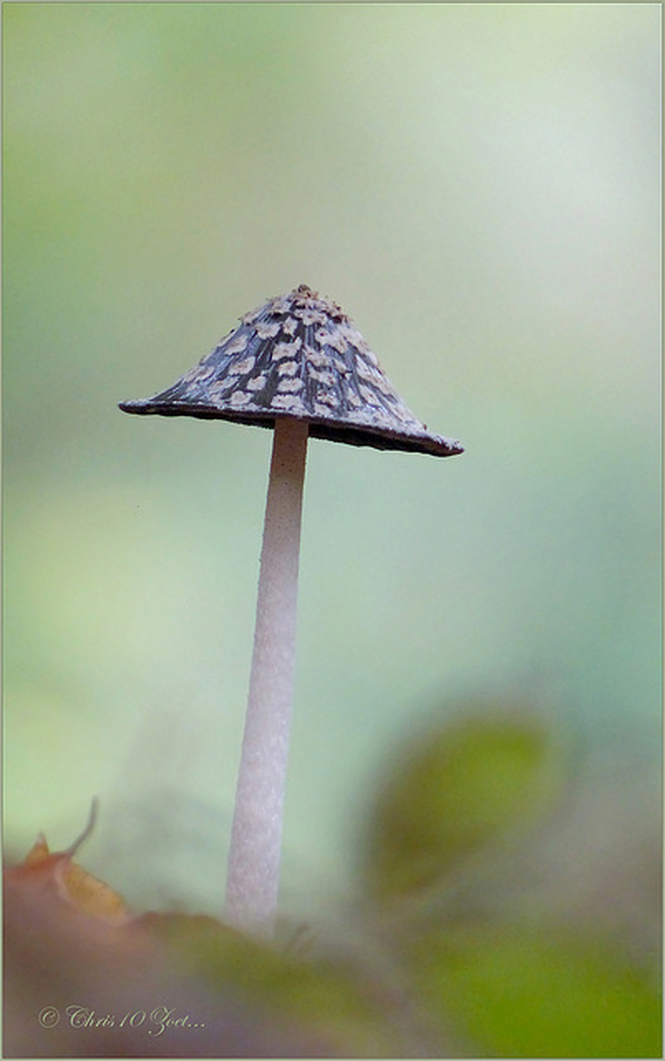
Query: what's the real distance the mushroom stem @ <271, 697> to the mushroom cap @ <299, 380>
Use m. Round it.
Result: 0.06m
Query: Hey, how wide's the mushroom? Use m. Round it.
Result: 0.06m
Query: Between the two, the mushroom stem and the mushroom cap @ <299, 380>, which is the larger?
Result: The mushroom stem
